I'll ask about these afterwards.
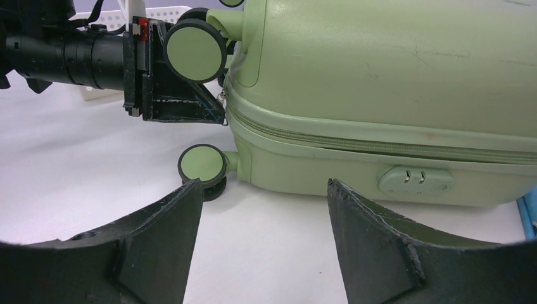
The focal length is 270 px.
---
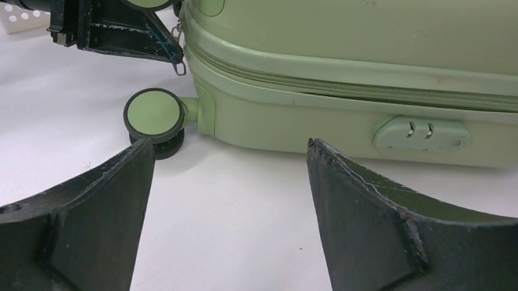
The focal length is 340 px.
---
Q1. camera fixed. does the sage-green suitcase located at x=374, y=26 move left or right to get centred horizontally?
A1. left

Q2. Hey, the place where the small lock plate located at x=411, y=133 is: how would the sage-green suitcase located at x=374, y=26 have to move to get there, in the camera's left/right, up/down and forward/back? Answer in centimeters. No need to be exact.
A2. 5 to the right; 8 down; 6 forward

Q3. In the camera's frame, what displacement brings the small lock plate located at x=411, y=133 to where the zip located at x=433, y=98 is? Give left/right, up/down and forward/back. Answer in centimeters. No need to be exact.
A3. 1 to the right; 3 up; 2 back

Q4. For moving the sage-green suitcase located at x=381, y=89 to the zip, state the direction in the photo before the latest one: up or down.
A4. down

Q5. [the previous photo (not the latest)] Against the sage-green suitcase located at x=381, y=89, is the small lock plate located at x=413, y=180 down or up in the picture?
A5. down

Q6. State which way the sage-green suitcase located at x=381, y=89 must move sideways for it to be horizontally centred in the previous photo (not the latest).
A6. left

